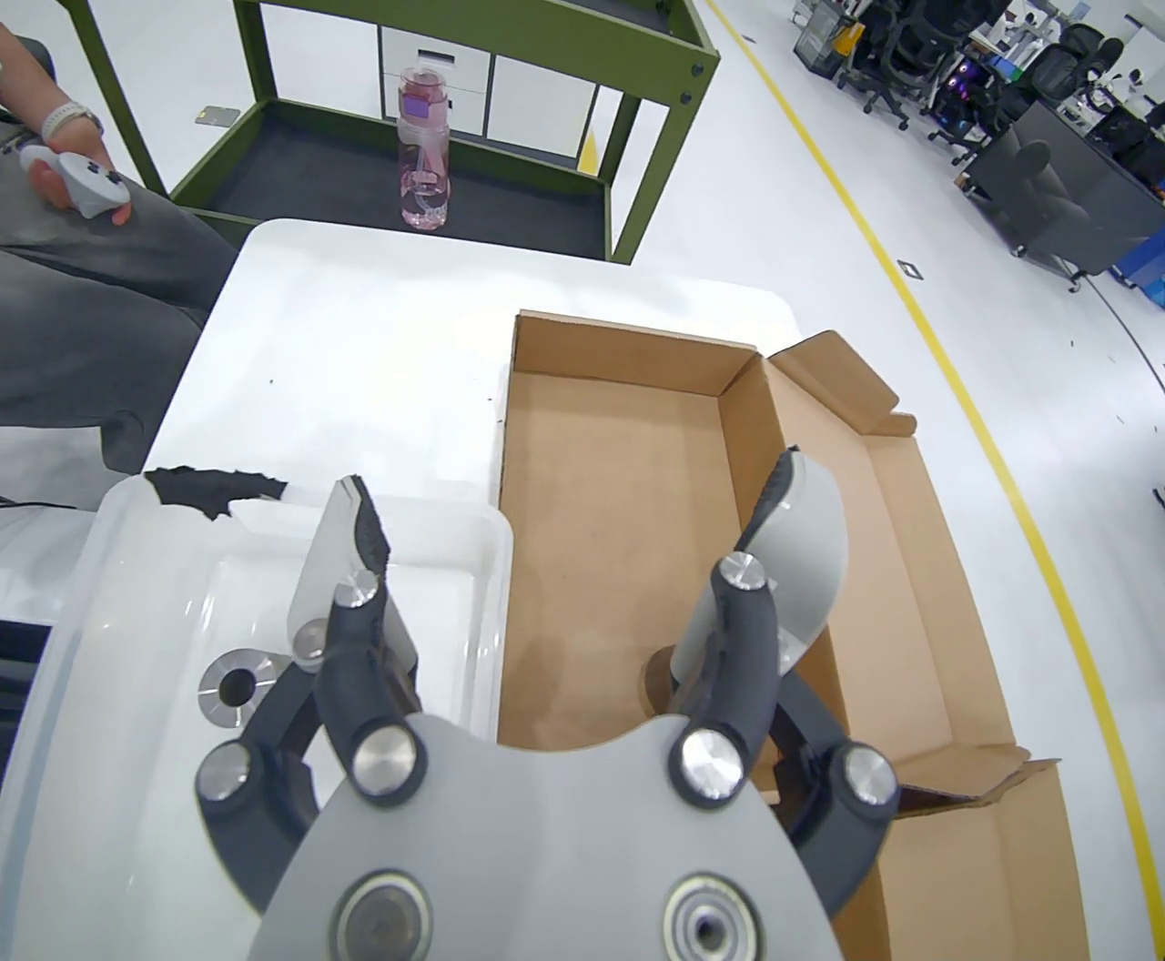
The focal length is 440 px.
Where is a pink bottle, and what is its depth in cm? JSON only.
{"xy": [422, 121], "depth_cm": 59.0}
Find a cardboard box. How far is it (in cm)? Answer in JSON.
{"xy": [641, 451], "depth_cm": 38.4}
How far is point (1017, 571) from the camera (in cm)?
124.0
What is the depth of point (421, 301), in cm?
41.8
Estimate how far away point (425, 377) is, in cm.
38.1
